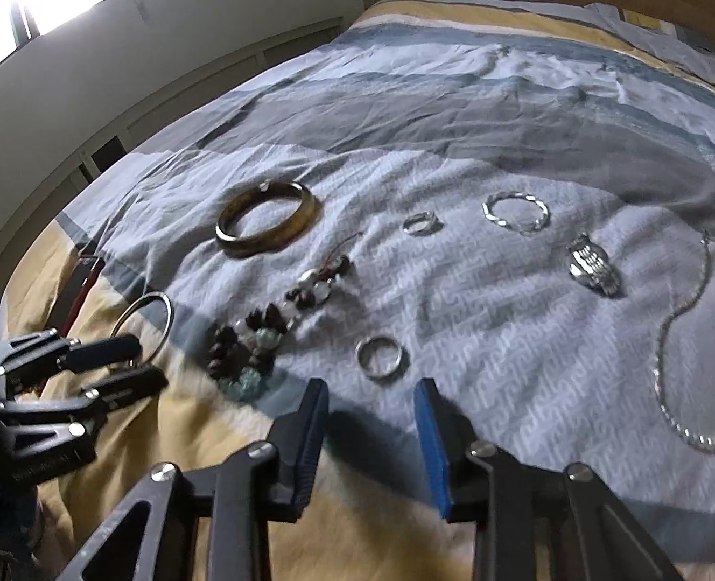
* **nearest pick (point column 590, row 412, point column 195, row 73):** Point column 590, row 412
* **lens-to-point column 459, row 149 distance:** 22.9 cm
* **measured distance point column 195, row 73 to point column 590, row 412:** 154.9 cm
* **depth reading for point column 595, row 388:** 10.0 cm
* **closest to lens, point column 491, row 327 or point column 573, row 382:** Point column 573, row 382
